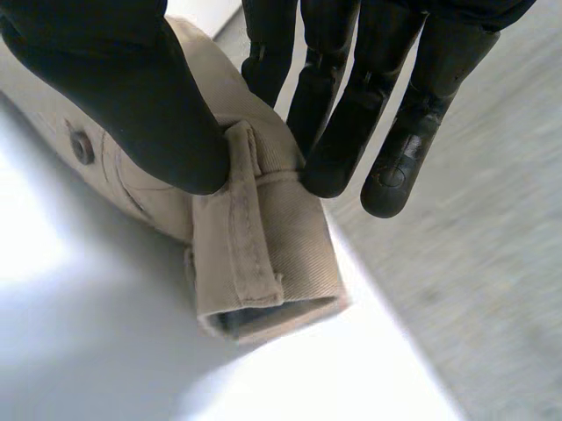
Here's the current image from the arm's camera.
- depth to point column 372, row 374: 38.4 cm
- point column 399, row 380 or point column 405, row 296 farther away: point column 405, row 296
- distance from camera to point column 513, row 240: 51.2 cm
